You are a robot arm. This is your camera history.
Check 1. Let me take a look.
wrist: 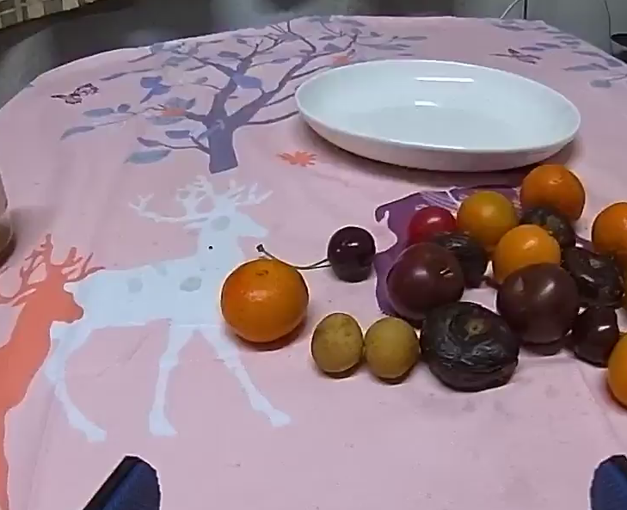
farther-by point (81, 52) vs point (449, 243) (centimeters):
90
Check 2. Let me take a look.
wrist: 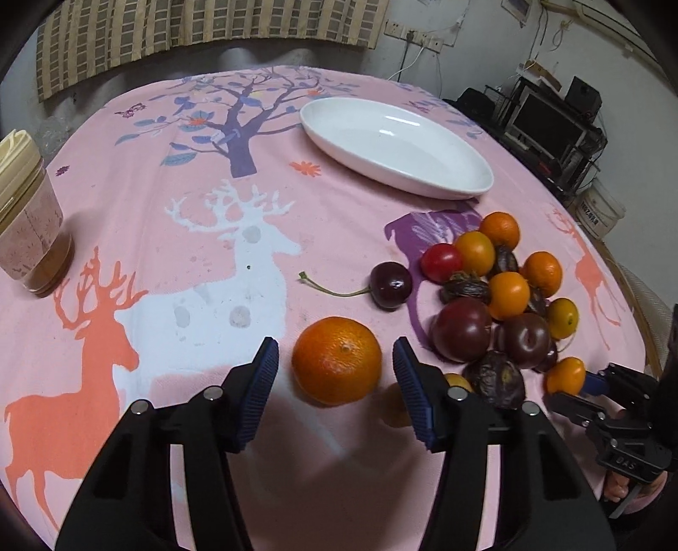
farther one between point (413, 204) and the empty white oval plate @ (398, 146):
empty white oval plate @ (398, 146)
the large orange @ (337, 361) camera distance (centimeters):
11
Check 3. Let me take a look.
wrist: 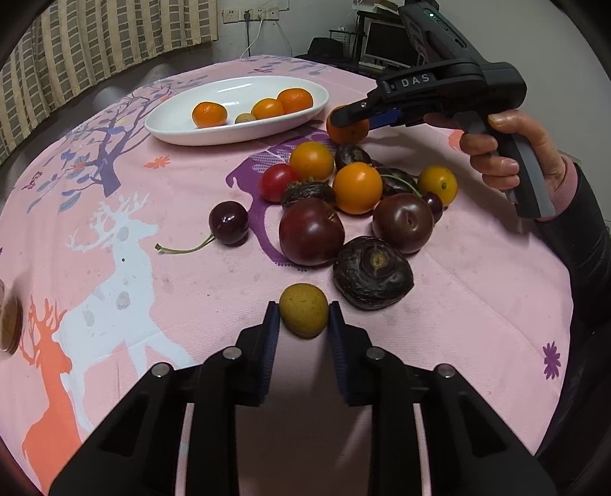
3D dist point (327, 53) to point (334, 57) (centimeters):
4
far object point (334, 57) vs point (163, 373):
point (334, 57)
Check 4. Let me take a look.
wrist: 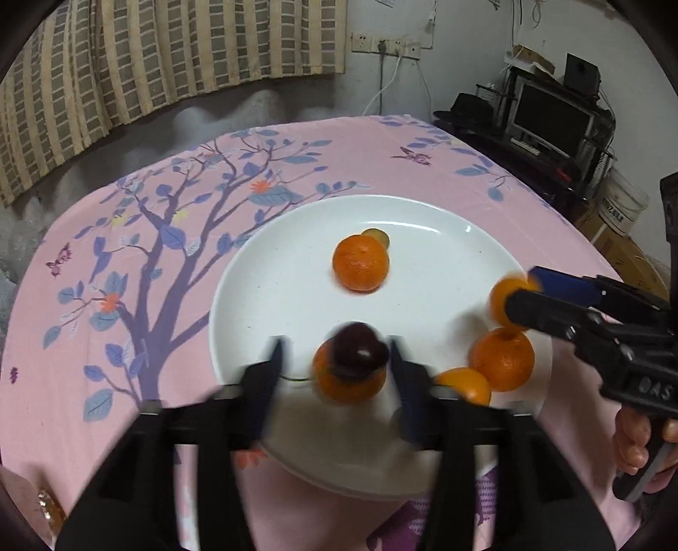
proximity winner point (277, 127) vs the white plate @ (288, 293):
white plate @ (288, 293)
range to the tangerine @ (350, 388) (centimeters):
13
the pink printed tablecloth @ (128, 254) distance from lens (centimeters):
24
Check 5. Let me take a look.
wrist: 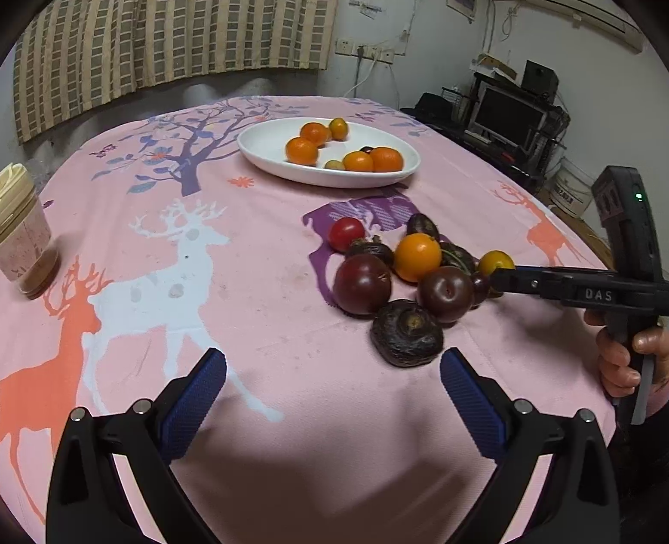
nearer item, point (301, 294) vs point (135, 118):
point (301, 294)
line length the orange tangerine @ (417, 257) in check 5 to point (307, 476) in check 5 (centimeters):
16
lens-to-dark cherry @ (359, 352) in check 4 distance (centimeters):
11
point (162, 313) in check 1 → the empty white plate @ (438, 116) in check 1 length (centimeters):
33
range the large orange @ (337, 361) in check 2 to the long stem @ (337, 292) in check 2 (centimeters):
6
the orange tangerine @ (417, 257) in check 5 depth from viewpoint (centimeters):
19
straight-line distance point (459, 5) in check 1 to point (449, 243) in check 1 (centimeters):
122
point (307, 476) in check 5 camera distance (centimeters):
10
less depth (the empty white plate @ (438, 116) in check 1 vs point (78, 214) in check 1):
point (78, 214) in check 1
